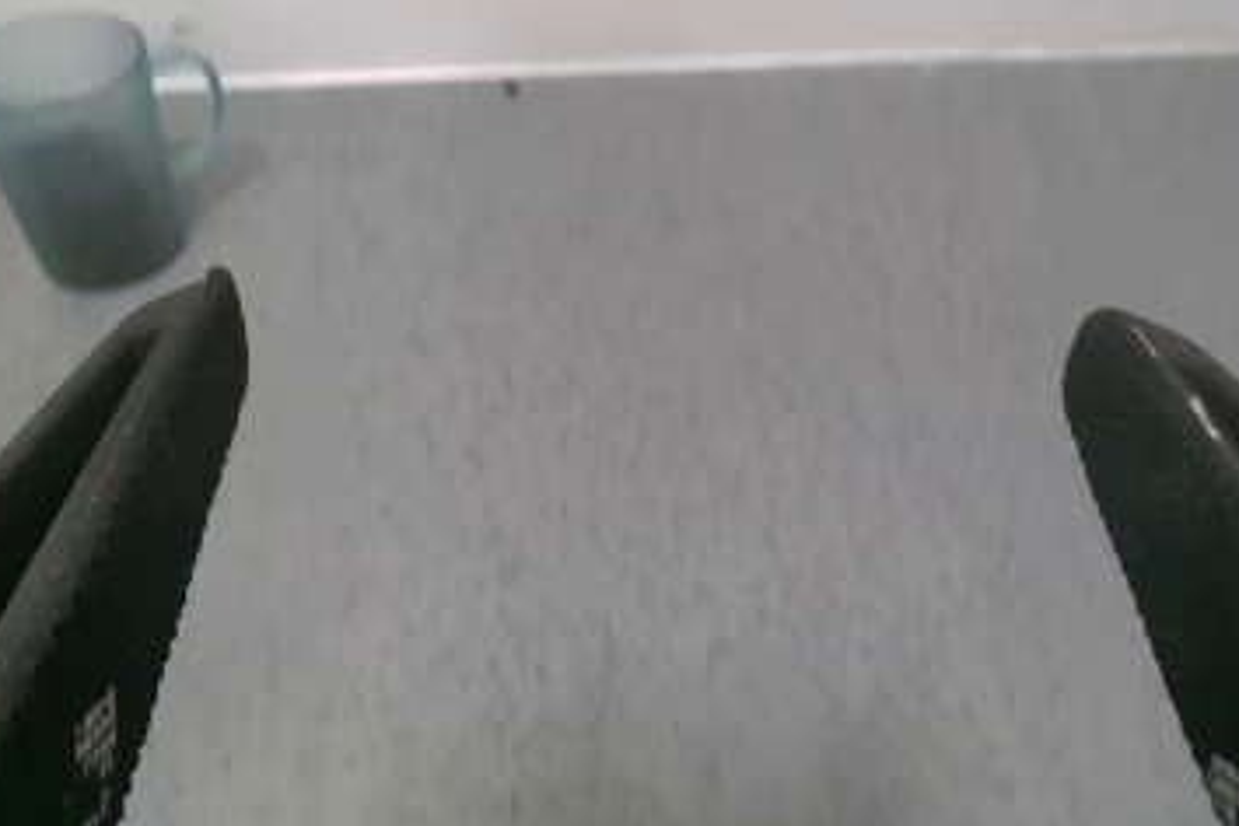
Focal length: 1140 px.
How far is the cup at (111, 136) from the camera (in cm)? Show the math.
True span ≈ 12.4 cm
Endpoints: (51, 15), (171, 256)
Span in pixels = √((171 - 51)² + (256 - 15)²) = 269 px
Depth = focal length × true span / span in pixels = 1140 × 12.4 / 269 = 52.6 cm
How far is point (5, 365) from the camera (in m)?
0.525
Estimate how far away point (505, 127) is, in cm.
66.8
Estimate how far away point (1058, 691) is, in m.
0.405
